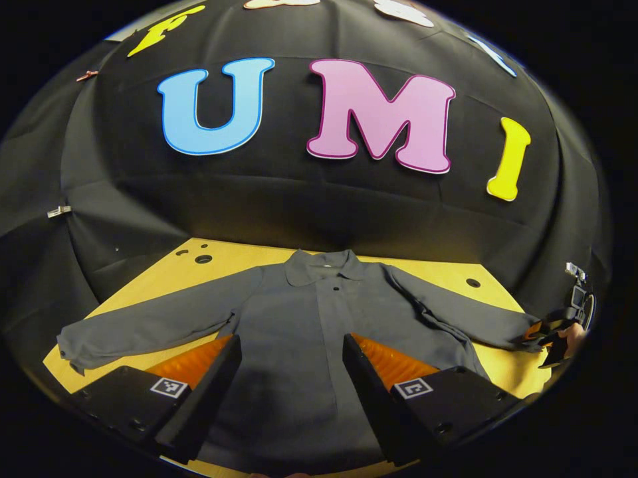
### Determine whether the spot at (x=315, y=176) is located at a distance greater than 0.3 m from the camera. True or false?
True

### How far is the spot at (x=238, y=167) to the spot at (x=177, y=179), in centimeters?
21

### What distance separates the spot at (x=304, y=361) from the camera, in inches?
10

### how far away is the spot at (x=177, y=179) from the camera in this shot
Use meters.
0.49

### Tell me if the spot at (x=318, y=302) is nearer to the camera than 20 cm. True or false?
False

